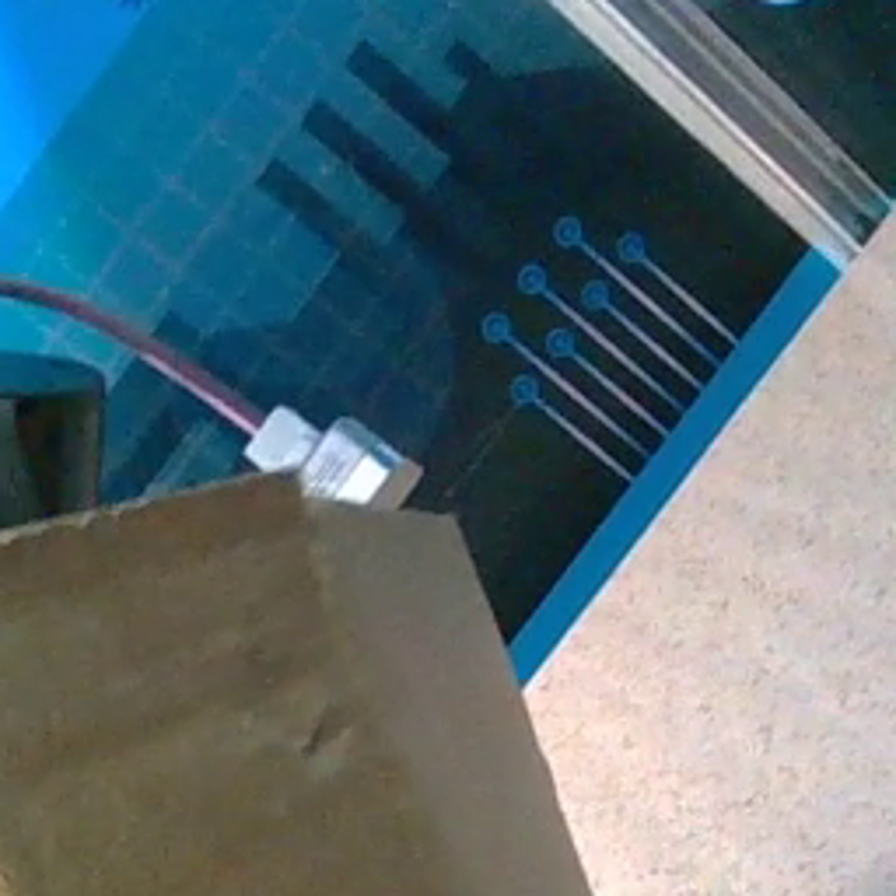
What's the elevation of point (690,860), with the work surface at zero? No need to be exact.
~0 mm

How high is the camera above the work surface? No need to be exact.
~364 mm

